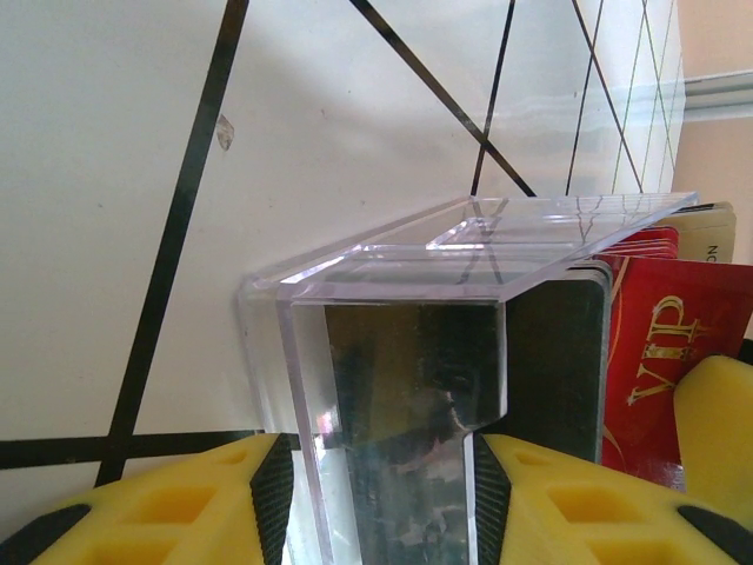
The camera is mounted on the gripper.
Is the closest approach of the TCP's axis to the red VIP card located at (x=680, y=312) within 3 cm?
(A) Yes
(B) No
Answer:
B
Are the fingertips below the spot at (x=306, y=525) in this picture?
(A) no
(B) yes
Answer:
A
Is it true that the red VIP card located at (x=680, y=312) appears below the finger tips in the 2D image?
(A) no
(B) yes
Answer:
A
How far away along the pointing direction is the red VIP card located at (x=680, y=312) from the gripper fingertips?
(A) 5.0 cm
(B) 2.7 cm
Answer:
B
